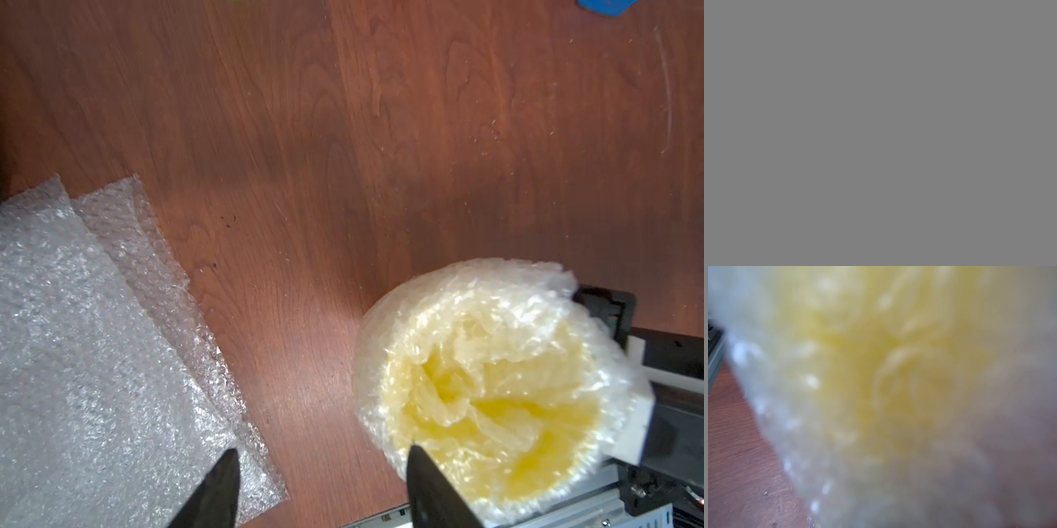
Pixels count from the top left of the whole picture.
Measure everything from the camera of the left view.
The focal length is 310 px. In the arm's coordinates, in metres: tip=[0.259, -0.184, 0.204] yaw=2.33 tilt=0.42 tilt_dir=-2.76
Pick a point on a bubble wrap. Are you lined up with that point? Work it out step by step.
Bubble wrap: at (373, 341)
Where the gripper would land: (294, 322)
Error right in the image ≈ 0.028 m
Error up in the image ≈ 0.021 m (measured parallel to the ground, though from here the point appears below the landing spot)
Image right, in the arm's axes = (cos(yaw), sin(yaw)) = (cos(2.33), sin(2.33)) = (-0.688, 0.725)
Image up, in the arm's axes = (-sin(yaw), cos(yaw)) = (-0.725, -0.688)
Move = error right × image right + error up × image up = 0.028 × (-0.688, 0.725) + 0.021 × (-0.725, -0.688) = (-0.034, 0.006) m
New position = tip + move = (0.259, -0.184) + (-0.034, 0.006) = (0.225, -0.178) m
Distance to move = √((-0.034)² + 0.006²) = 0.035 m
Lined up (within 0.02 m)? 0.035 ≥ 0.02, so no
